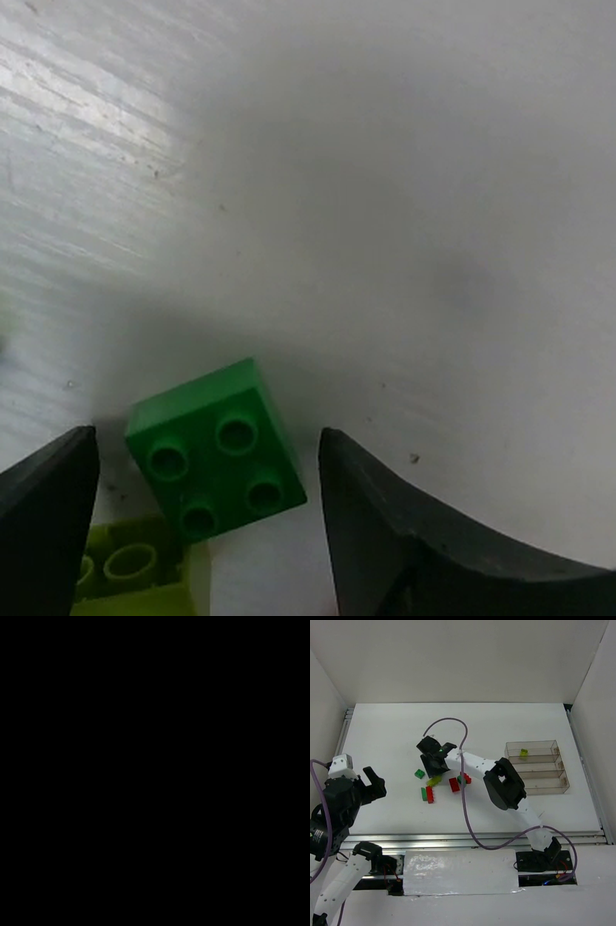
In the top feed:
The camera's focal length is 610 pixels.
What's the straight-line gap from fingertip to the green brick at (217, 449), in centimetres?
2.0
